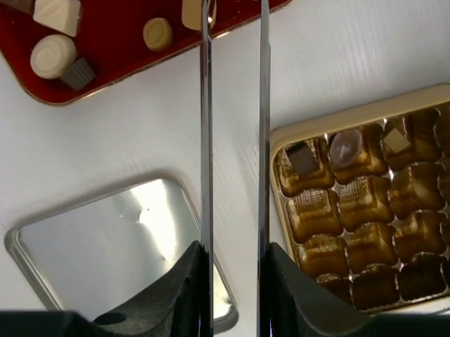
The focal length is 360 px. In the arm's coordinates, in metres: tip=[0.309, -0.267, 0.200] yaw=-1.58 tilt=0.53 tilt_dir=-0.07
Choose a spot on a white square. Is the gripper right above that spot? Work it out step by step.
White square: pixel (56, 11)
Where the gripper would land: (229, 158)
Gap right in the picture ~ -0.127 m
Gap up in the picture ~ 0.116 m
Picture right, in the arm's axes = (cos(yaw), sin(yaw)) = (cos(-1.58), sin(-1.58)) = (-0.009, -1.000)
Picture up, in the arm's axes = (-sin(yaw), cos(yaw)) = (1.000, -0.009)
Move = gap right * picture right + gap up * picture up = -0.127 * (-0.009, -1.000) + 0.116 * (1.000, -0.009) = (0.117, 0.126) m
New position = tip + move = (0.309, -0.267) + (0.117, 0.126) = (0.426, -0.141) m
Distance to move = sqrt(0.117**2 + 0.126**2) = 0.172 m
Lined up (within 0.02 m)? 0.172 >= 0.02, so no
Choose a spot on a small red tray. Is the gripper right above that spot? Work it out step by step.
Small red tray: pixel (117, 14)
Where the gripper would land: (229, 158)
Gap right in the picture ~ -0.087 m
Gap up in the picture ~ 0.116 m
Picture right, in the arm's axes = (cos(yaw), sin(yaw)) = (cos(-1.58), sin(-1.58)) = (-0.009, -1.000)
Picture up, in the arm's axes = (-sin(yaw), cos(yaw)) = (1.000, -0.009)
Move = gap right * picture right + gap up * picture up = -0.087 * (-0.009, -1.000) + 0.116 * (1.000, -0.009) = (0.117, 0.086) m
New position = tip + move = (0.309, -0.267) + (0.117, 0.086) = (0.426, -0.181) m
Distance to move = sqrt(0.117**2 + 0.086**2) = 0.145 m
Lined up (within 0.02 m)? 0.145 >= 0.02, so no
